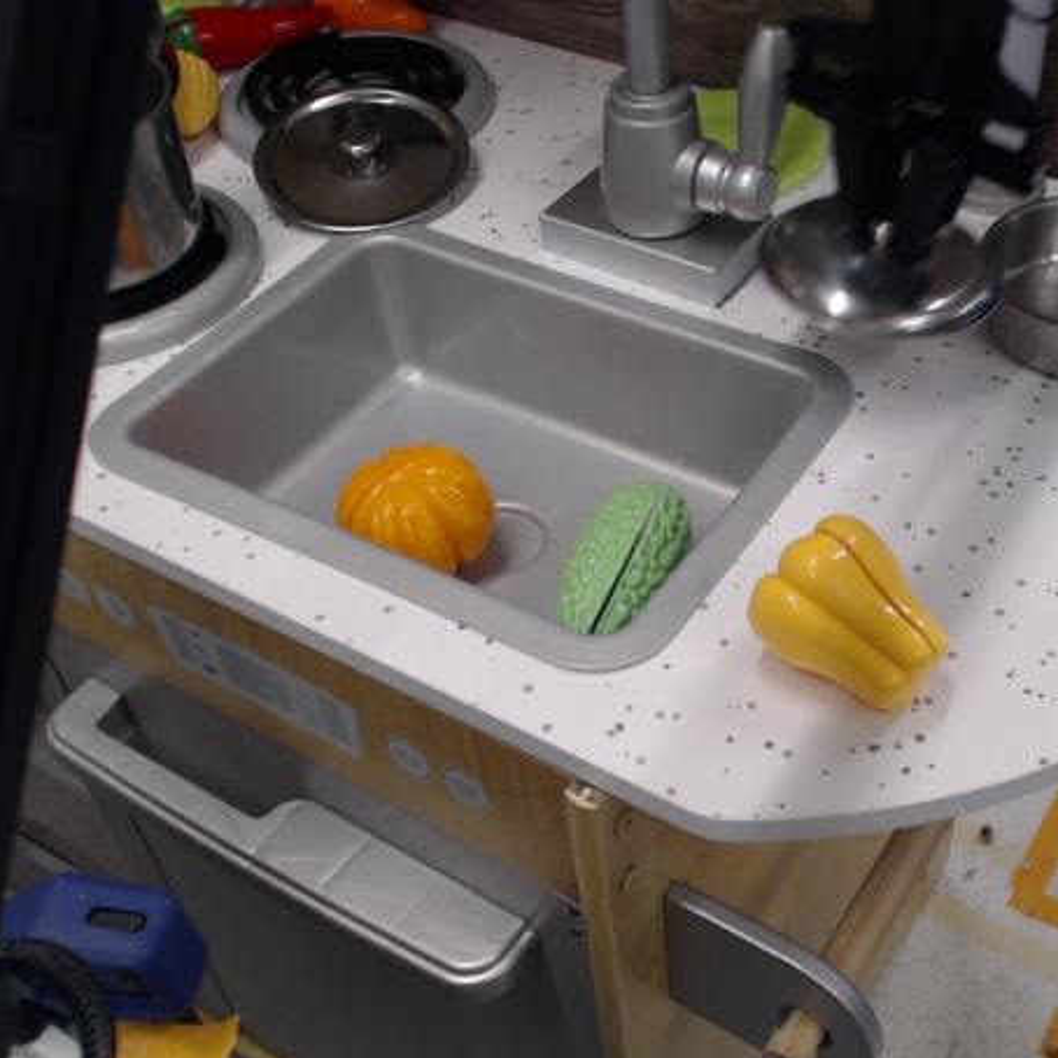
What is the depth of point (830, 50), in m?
0.489
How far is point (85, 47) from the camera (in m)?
0.166
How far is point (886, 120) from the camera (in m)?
0.498
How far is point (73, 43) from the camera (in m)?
0.164
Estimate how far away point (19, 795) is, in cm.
19.6
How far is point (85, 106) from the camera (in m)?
0.168
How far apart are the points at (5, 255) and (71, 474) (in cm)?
3.1
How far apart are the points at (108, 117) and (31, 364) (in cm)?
3.1
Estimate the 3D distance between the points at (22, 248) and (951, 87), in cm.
36.7
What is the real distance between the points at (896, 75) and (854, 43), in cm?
2.7
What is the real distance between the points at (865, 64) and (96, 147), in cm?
35.6
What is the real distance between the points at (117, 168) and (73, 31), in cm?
1.7
